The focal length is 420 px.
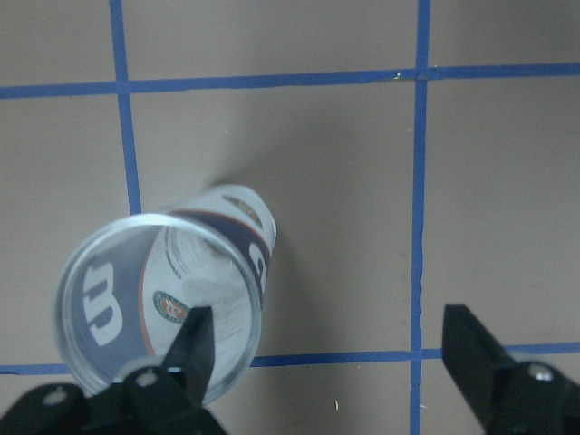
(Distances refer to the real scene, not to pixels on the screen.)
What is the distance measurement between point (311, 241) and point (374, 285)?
0.07 metres

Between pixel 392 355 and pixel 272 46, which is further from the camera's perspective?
pixel 392 355

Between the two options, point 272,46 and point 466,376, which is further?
point 272,46

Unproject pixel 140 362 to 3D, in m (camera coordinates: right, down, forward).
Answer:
(-0.066, 0.062, 0.177)

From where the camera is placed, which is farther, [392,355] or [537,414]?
[392,355]

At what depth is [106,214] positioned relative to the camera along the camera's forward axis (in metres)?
0.35

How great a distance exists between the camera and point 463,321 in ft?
0.43

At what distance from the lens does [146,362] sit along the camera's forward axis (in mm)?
183

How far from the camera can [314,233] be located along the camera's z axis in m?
0.36

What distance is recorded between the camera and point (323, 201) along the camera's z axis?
354mm

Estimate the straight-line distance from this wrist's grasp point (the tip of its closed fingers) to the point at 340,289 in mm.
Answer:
210

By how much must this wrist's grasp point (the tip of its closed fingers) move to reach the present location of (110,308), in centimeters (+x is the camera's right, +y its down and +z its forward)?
(-9.4, 0.2, 2.7)

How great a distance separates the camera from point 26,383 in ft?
1.25

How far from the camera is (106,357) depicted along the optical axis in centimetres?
17.1

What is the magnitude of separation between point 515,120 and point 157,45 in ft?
0.96

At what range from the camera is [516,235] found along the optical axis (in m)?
0.36

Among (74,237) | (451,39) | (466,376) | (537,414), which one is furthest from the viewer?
(74,237)

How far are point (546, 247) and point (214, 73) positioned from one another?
1.029 ft

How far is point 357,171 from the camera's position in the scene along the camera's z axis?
350 mm

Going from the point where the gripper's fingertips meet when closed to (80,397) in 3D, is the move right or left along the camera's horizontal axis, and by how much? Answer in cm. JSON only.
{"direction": "left", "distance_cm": 6.1}

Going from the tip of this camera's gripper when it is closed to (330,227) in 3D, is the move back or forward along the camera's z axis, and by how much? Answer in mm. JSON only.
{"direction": "forward", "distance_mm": 198}

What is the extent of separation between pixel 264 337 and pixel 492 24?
12.53 inches

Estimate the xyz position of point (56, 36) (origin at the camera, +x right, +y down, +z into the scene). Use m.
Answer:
(-0.190, -0.142, 0.333)

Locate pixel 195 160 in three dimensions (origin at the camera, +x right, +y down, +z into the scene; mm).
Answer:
(-84, -45, 349)

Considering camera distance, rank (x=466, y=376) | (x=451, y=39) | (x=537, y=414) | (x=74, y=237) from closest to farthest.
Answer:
(x=537, y=414) → (x=466, y=376) → (x=451, y=39) → (x=74, y=237)

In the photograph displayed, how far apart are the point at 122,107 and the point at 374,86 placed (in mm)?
204

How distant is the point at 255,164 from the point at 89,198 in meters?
0.14
